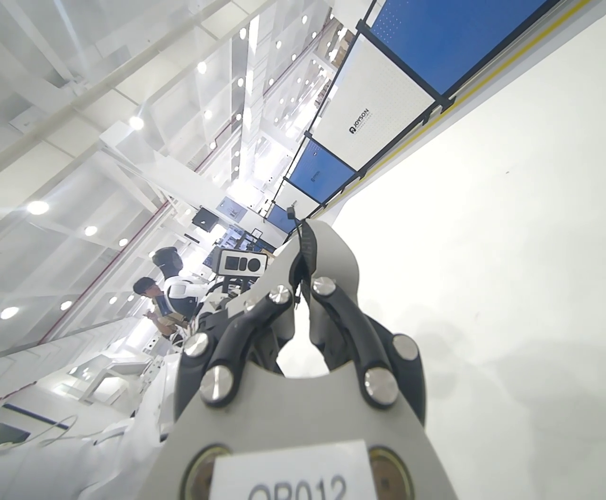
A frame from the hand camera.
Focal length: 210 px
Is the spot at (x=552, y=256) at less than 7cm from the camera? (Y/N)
N
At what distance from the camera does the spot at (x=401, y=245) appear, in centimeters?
35.0cm
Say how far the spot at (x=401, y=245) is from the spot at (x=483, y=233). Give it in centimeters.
12.7cm
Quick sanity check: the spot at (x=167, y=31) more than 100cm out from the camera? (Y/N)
Y
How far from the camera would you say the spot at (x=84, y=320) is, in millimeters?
4338mm
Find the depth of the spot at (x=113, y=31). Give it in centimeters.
260.4cm
